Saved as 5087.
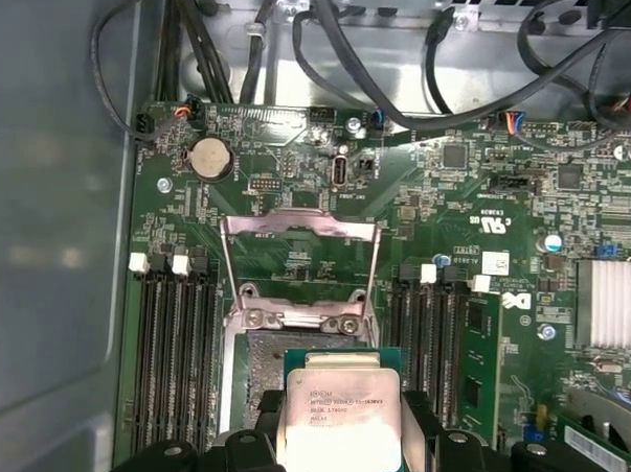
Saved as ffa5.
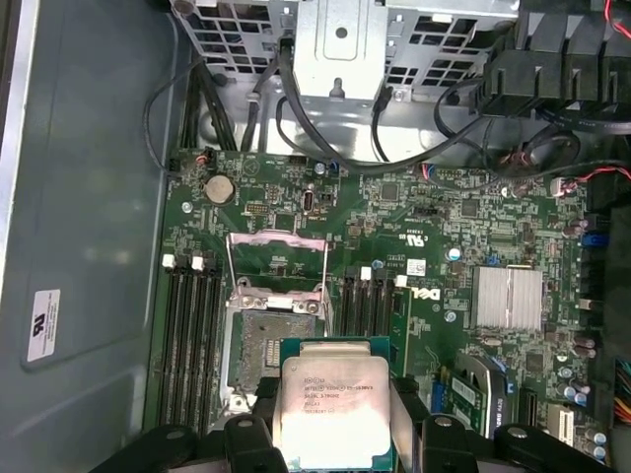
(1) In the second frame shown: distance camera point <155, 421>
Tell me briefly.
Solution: Somewhere near 0.274 metres.
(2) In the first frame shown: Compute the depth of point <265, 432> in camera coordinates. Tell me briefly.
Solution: Around 0.118 metres.
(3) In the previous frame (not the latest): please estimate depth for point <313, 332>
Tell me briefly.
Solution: About 0.200 metres.
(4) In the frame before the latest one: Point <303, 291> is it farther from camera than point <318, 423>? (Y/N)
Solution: Y
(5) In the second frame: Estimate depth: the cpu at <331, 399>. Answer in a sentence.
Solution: It's about 0.150 metres away.
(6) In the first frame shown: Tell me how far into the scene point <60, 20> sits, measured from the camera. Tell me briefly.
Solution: Depth: 0.156 metres.
